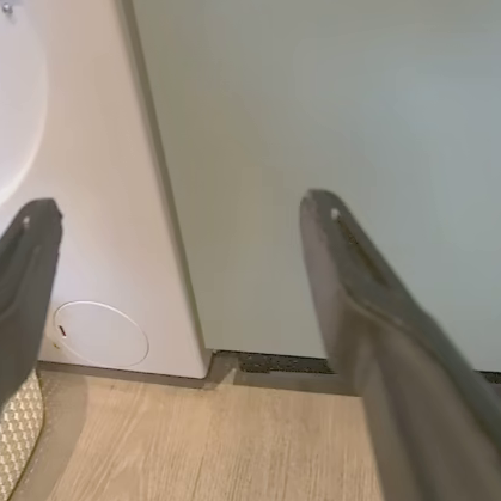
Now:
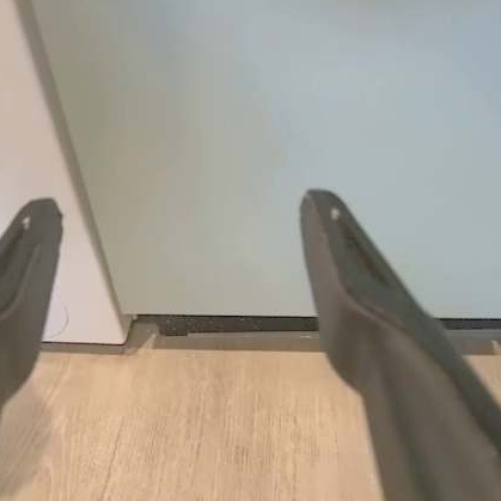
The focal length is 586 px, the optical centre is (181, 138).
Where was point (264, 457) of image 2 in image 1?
out of view
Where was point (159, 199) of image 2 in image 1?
[254, 233]
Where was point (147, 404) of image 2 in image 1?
[229, 446]
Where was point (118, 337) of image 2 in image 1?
[199, 371]
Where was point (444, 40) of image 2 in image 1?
out of view
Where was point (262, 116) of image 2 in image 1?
[372, 151]
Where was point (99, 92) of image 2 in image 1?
[199, 121]
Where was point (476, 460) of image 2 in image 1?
on the gripper
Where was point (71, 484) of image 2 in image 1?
out of view
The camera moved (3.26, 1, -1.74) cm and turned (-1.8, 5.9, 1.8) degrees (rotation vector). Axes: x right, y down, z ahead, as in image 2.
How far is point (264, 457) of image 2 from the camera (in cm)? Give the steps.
Match in image 1: out of view, so can't triangulate
Depth: about 55.2 cm
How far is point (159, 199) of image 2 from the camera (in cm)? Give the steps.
Match in image 1: (254, 233)
Lens distortion: small
Corrected for the turn = (254, 233) rotated by (1.8, -5.9, -1.8) degrees = (196, 212)
Disparity in x = 196 - 159 = 37 px
Pixels from centre = 196 - 181 = 15 px
Depth = (focal length * move right - pixels from centre * move ahead) / disparity = (586 * 3.26 - 15 * (-1.74)) / 37 = (1910.36 - (-26.1)) / 37 = 1936.46 / 37 = 52.3 cm
